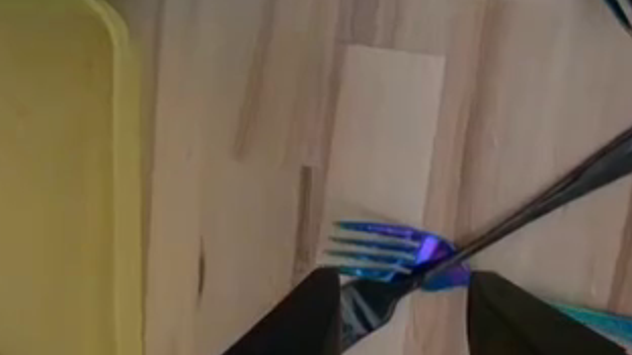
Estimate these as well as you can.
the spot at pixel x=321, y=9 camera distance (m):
0.26
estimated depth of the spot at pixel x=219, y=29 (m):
0.26
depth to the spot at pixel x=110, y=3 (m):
0.25
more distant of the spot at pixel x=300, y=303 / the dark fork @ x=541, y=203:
dark fork @ x=541, y=203
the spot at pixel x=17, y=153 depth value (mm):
261
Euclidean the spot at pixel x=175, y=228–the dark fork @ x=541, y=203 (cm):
15
